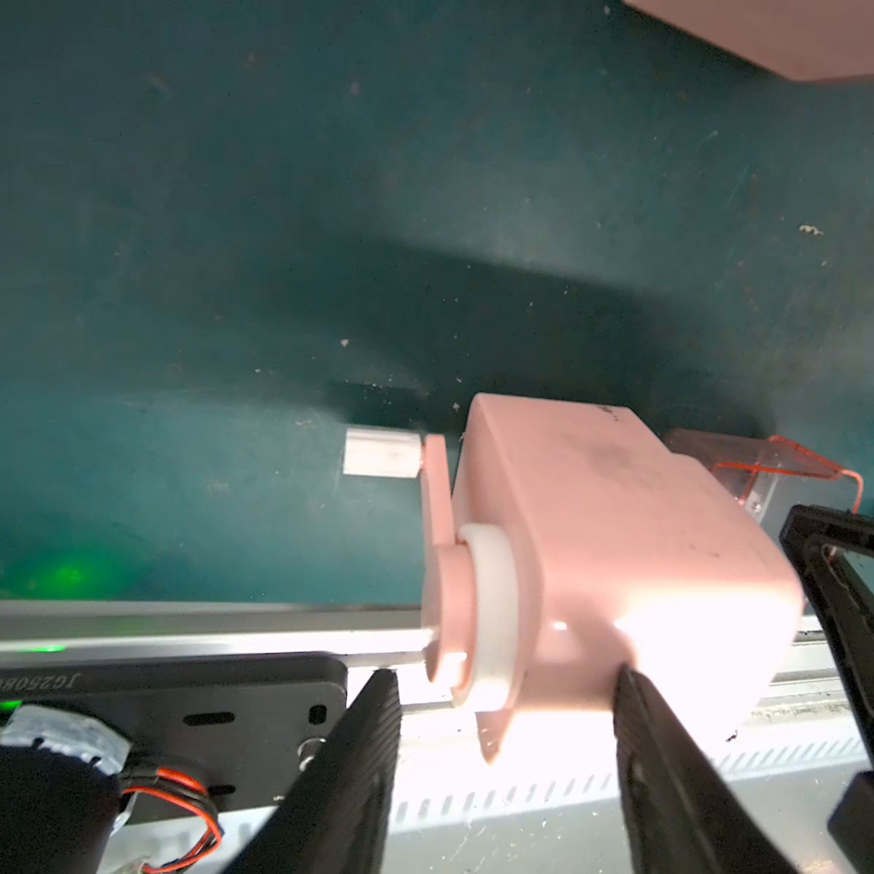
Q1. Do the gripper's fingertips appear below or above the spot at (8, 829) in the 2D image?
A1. above

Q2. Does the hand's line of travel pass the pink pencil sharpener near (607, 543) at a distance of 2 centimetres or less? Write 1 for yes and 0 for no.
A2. 0

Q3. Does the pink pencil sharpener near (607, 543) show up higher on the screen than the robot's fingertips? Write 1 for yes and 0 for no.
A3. 1

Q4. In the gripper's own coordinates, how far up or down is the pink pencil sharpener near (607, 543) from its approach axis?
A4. 3.0 centimetres up

